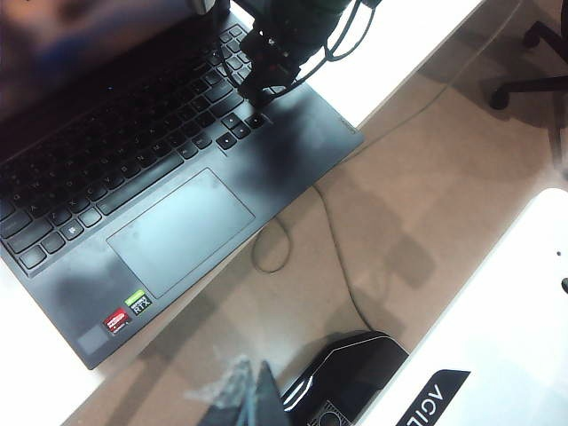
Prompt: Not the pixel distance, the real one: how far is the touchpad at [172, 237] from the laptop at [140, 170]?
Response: ~8.0 centimeters

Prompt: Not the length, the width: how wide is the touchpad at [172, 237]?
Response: ~7.5 centimeters

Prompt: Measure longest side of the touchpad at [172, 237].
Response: ~11.9 centimeters

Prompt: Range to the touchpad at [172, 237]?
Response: ~38.9 centimeters

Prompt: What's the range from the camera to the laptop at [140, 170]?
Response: ~41.1 centimeters

